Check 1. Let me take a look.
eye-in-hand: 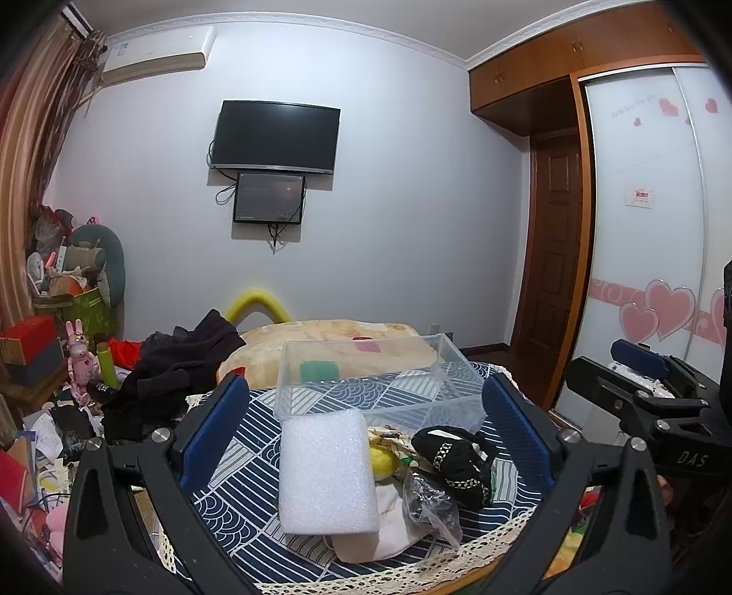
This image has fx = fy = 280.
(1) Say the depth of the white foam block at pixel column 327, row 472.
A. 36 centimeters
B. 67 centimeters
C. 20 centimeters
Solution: C
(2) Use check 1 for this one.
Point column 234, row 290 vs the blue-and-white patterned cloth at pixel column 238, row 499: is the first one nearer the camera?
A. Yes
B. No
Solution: B
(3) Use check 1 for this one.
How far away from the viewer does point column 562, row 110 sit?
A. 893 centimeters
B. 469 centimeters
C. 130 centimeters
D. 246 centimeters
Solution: C
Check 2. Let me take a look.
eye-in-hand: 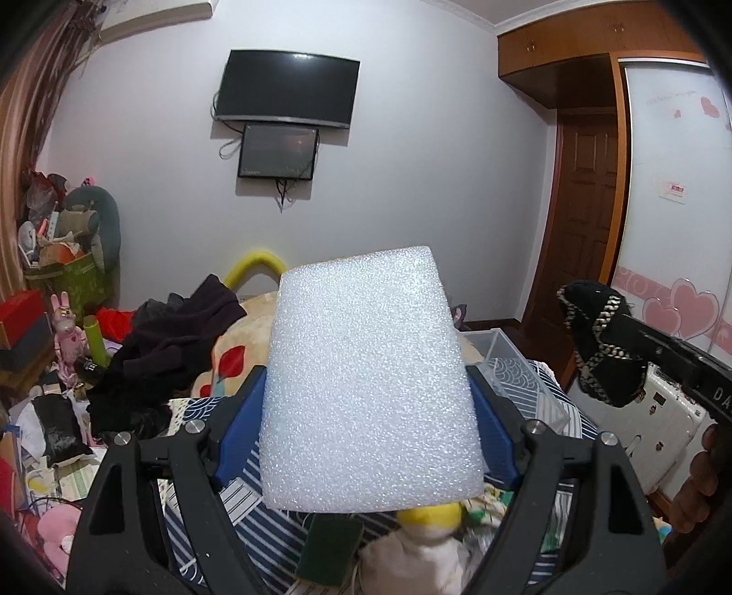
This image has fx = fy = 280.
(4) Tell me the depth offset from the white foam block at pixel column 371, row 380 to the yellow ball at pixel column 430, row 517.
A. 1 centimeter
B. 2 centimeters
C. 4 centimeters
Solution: C
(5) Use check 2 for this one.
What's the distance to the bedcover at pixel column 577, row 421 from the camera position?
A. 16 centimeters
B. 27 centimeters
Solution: B
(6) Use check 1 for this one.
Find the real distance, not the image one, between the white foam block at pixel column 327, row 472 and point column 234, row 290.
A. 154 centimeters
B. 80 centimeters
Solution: A
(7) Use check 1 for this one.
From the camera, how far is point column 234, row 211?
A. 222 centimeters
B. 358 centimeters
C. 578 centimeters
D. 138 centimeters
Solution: D
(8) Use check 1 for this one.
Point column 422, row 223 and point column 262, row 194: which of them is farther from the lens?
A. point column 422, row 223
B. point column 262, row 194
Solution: A
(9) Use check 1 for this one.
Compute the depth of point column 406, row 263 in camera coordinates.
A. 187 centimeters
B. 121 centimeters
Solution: A
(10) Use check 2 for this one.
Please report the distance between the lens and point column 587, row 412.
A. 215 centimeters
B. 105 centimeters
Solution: B
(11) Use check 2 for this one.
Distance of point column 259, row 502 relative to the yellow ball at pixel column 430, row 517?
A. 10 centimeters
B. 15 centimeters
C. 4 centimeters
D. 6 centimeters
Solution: B
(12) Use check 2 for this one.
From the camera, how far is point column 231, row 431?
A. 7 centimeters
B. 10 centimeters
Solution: A
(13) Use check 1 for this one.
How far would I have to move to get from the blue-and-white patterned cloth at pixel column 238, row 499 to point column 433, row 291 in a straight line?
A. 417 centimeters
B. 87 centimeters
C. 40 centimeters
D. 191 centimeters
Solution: D
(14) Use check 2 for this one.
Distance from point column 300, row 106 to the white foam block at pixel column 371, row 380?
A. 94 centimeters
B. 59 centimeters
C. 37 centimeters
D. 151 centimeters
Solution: D
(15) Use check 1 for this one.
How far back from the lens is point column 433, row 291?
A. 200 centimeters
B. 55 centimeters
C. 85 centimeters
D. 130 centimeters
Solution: A
